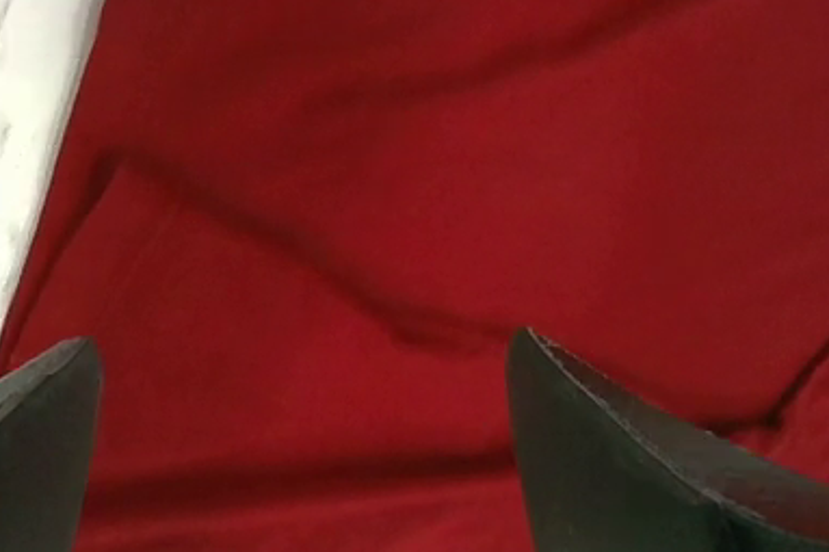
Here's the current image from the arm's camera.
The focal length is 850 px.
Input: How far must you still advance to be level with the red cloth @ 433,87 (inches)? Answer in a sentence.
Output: In the pointing direction, the distance still to close between the jaws and the red cloth @ 433,87 is 7 inches.
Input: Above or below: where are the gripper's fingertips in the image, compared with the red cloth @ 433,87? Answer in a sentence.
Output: In the image, the gripper's fingertips are below the red cloth @ 433,87.
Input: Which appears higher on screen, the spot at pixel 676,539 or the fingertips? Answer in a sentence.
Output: In the image, the fingertips appear higher than the spot at pixel 676,539.
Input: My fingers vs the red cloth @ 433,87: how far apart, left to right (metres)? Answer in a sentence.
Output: For the fingers to line up with the red cloth @ 433,87, the hand should shift 0.05 metres to the right.
